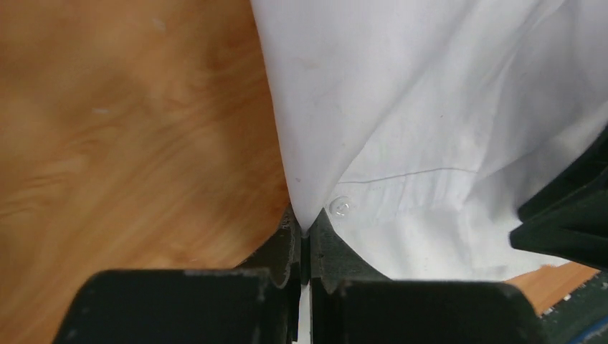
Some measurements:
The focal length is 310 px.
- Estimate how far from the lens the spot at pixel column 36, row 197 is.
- About 199 mm from the camera.
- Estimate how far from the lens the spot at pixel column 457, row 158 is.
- About 242 mm from the camera.
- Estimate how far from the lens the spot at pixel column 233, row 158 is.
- About 214 mm from the camera.
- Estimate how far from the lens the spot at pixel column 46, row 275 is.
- About 216 mm from the camera.
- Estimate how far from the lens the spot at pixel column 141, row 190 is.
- About 210 mm from the camera.
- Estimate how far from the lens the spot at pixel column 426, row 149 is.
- About 235 mm from the camera.
